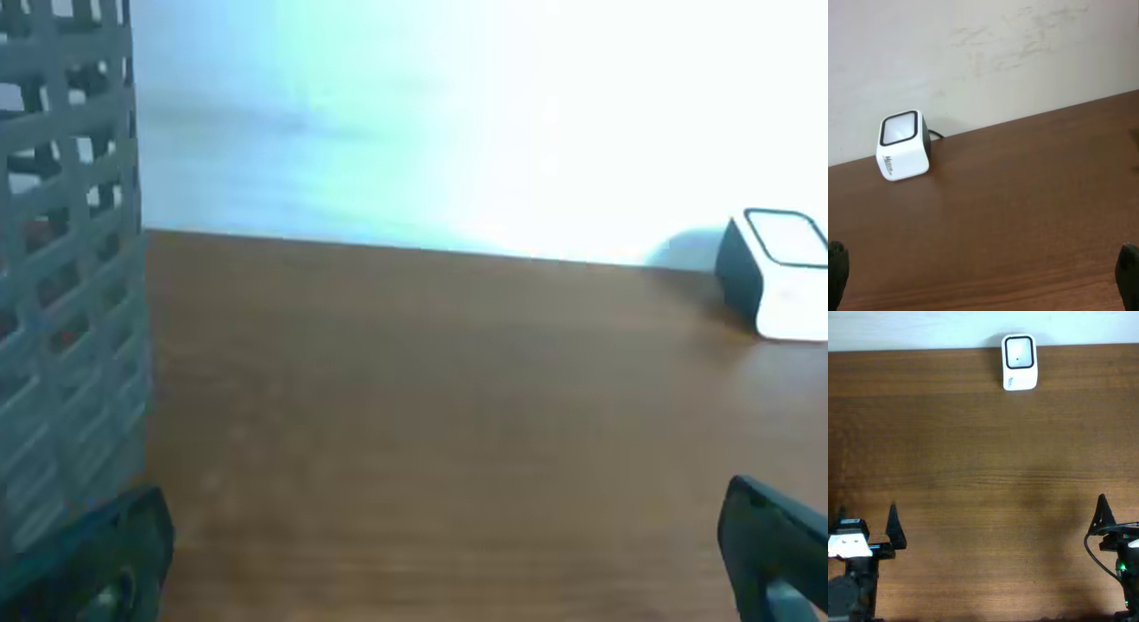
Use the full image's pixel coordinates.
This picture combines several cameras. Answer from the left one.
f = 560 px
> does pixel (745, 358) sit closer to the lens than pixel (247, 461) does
no
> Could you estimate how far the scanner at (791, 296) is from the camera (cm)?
approximately 47.3 centimeters
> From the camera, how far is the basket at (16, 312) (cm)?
approximately 19.9 centimeters
